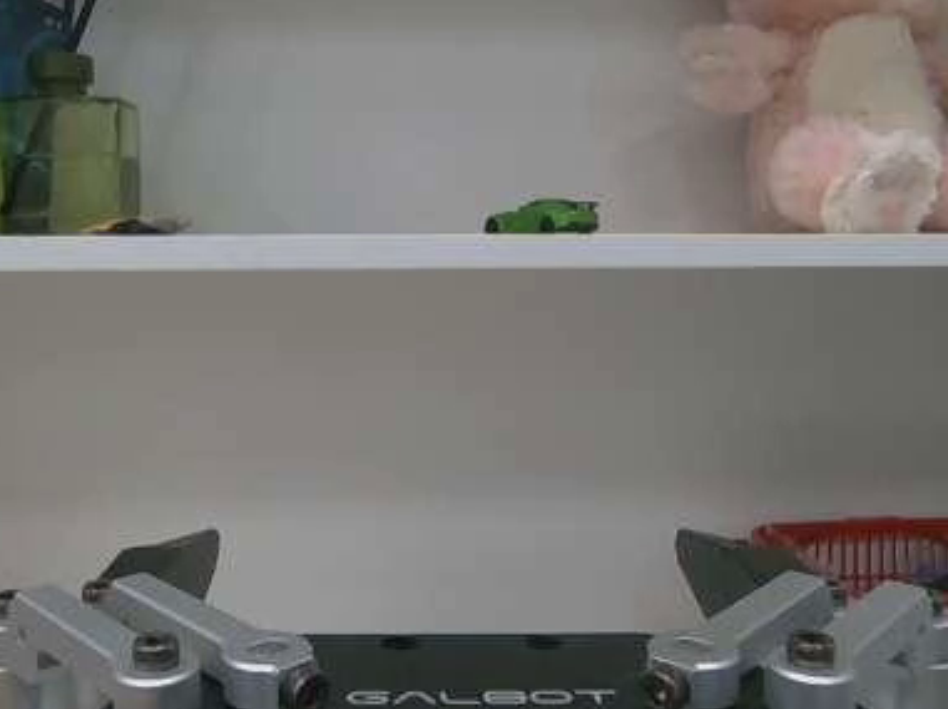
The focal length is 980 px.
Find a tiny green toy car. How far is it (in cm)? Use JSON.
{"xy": [541, 212], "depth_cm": 62.7}
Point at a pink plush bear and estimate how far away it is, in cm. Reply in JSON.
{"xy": [839, 63], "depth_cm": 66.6}
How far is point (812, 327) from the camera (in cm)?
79.8
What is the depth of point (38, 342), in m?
0.754
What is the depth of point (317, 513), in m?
0.778
